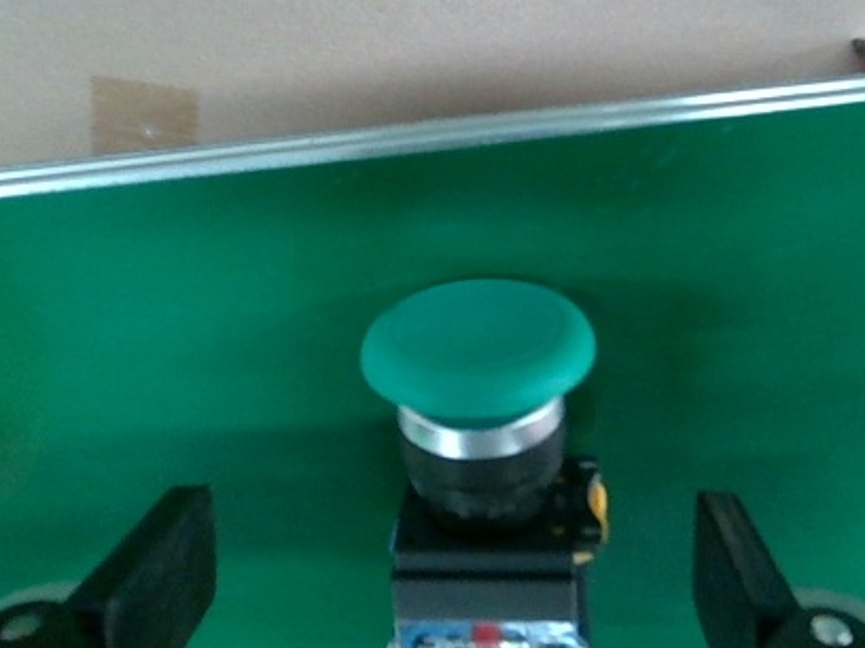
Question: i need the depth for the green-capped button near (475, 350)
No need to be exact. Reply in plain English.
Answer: From where the picture was taken, the green-capped button near (475, 350) is about 14 cm away.

